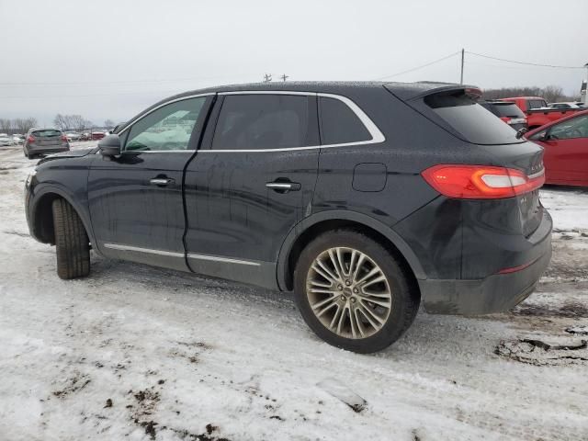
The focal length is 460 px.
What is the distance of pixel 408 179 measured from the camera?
2566mm

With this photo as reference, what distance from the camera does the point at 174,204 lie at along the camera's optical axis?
11.5 ft

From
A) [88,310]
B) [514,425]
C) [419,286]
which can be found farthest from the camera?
[88,310]

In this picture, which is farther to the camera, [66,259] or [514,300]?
[66,259]

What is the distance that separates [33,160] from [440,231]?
20098mm

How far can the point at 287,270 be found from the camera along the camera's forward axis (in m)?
3.14

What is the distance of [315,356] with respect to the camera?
291 cm

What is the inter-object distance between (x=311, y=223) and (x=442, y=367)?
1195mm

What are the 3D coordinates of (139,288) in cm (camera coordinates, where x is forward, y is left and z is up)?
(411, 140, -62)

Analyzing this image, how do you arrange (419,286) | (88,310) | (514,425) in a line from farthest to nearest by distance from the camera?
(88,310), (419,286), (514,425)

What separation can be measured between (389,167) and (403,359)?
4.01 feet

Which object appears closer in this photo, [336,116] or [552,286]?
[336,116]

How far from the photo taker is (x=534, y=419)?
2285mm

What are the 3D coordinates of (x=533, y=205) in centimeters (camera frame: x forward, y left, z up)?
(282, -148, 9)

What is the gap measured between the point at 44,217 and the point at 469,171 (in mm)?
4002

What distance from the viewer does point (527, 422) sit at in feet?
7.43

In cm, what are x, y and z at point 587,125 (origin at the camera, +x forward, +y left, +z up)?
(771, -497, 161)

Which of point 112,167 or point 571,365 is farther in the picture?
point 112,167

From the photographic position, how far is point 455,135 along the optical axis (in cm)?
260

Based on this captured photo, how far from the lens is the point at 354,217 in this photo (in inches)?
107

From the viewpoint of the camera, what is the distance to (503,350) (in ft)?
9.81

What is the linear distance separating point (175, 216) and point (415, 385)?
2.11 meters

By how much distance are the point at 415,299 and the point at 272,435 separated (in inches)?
45.3
